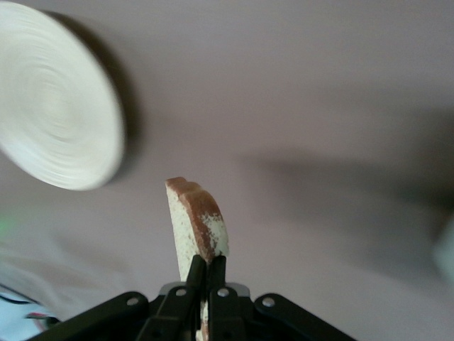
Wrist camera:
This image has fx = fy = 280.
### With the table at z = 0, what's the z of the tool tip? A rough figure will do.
I'd estimate 27 cm.

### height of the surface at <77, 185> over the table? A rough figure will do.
Its height is 4 cm.

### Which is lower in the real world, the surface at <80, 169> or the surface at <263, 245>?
It's the surface at <263, 245>.

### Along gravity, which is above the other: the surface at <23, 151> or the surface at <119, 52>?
The surface at <23, 151> is higher.

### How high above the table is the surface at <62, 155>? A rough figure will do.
It's 2 cm up.

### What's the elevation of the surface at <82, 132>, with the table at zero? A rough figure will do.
Its height is 2 cm.

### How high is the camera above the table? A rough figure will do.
It's 37 cm up.

